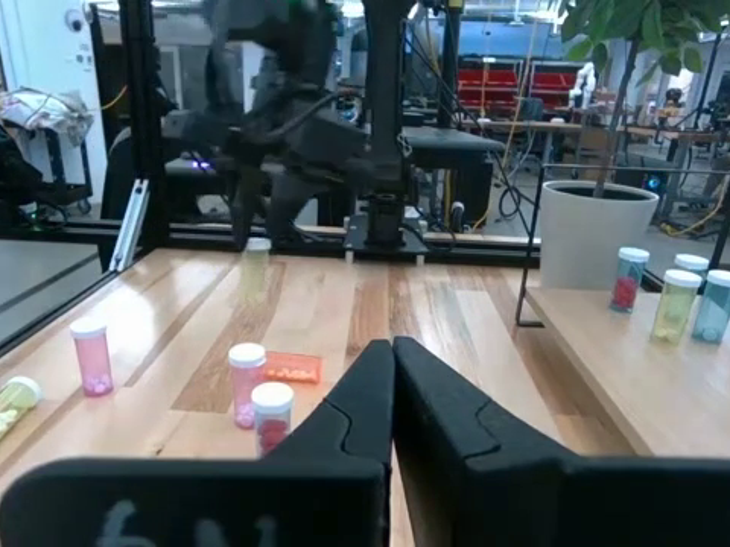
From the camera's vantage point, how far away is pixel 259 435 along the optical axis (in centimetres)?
31.8

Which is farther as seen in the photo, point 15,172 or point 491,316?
point 15,172

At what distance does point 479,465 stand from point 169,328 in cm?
54.3

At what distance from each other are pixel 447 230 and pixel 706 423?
604 mm

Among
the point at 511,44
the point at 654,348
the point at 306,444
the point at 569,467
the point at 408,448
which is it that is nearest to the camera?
the point at 569,467

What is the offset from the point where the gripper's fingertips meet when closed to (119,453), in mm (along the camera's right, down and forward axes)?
(-186, 113, 242)

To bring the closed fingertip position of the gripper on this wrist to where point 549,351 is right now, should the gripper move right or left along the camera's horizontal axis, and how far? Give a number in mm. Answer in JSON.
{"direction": "right", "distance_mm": 192}

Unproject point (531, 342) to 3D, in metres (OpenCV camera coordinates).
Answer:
(0.184, 0.077, 0.556)

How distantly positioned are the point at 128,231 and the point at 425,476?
792 millimetres

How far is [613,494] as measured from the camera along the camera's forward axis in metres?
0.036

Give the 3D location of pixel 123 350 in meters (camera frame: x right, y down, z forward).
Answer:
(-0.249, 0.079, 0.496)

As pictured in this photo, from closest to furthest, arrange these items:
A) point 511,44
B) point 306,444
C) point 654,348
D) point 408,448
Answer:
point 306,444 < point 408,448 < point 654,348 < point 511,44

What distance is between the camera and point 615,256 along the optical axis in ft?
2.044

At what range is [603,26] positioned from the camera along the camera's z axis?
578mm

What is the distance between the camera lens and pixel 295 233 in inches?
32.50

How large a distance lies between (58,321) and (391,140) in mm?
481

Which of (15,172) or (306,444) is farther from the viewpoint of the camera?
(15,172)

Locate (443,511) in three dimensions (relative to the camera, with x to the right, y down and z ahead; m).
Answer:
(0.011, 0.033, 0.068)

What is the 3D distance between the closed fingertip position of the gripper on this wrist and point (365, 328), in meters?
0.462

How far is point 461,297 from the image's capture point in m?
0.677

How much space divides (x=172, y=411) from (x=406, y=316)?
30.0 centimetres

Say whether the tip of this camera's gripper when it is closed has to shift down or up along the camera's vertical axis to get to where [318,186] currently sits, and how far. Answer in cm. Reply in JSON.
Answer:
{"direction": "up", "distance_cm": 10.2}

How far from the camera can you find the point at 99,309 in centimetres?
58.7

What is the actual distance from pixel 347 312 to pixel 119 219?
54.1 centimetres

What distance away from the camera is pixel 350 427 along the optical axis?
0.066 m

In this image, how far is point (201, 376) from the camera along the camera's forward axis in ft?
1.500

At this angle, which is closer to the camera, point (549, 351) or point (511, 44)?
point (549, 351)
